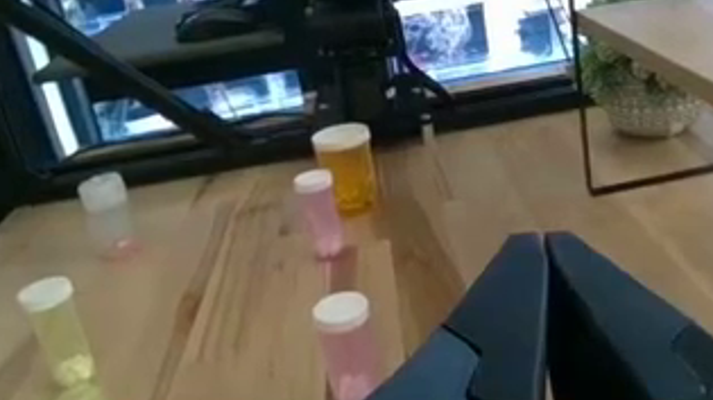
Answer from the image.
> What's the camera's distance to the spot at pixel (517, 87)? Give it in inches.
31.6 in
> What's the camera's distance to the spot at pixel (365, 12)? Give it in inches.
27.8 in
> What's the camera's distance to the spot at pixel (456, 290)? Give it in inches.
18.7 in
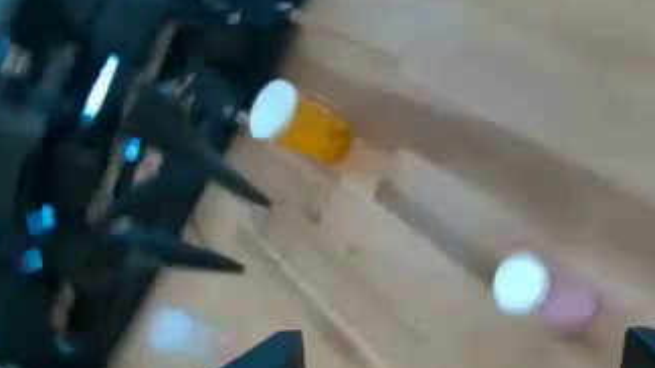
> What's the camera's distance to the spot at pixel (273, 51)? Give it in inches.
25.3 in
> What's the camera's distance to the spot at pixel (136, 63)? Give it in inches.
13.1 in
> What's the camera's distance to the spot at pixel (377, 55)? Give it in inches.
20.9 in
